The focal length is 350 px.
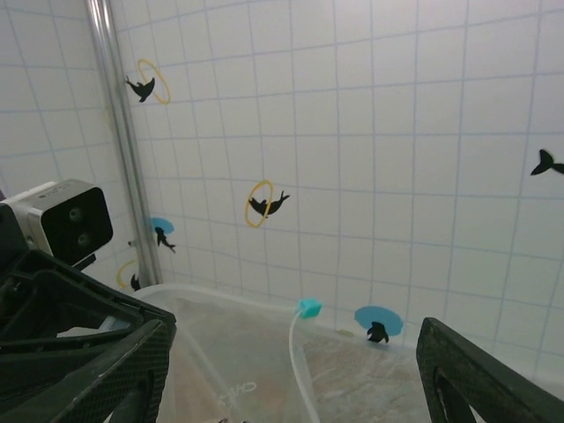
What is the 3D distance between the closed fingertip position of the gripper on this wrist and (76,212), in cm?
16.3

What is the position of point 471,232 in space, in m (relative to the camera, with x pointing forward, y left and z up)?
(0.525, -0.286, -0.031)

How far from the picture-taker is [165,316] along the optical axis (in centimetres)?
15.3

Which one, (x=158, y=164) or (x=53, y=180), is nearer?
(x=53, y=180)

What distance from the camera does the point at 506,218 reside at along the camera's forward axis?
1.634 feet

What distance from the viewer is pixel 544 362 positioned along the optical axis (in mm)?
530

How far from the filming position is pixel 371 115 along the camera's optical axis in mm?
544

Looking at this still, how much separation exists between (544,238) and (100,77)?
863 millimetres

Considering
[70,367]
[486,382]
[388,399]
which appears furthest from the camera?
[388,399]

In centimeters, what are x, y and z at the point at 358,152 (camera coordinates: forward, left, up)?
(57.0, -12.0, 9.9)

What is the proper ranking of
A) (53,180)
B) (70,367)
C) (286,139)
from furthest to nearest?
1. (53,180)
2. (286,139)
3. (70,367)

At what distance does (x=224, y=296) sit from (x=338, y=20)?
607 mm

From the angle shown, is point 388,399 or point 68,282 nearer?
point 68,282

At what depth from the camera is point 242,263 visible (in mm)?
756

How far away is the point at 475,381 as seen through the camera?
6.6 centimetres

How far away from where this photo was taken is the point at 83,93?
702 millimetres

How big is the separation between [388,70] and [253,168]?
0.30 metres

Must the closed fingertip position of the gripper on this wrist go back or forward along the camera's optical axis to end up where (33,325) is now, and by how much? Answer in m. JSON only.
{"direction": "forward", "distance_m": 0.053}

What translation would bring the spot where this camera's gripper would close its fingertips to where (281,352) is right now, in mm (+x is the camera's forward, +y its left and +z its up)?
(522, 9, -218)

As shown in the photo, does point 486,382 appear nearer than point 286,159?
Yes

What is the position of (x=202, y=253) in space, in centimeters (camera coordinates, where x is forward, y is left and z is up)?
(80.3, 19.3, -9.6)

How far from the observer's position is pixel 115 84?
0.74 meters

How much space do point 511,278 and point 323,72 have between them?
43.2 centimetres

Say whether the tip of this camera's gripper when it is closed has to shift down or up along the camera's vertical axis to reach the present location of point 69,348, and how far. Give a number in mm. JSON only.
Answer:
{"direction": "down", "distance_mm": 18}

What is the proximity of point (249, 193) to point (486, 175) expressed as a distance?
41.3 centimetres

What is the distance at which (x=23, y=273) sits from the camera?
0.15 m

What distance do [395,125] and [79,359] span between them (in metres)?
0.51
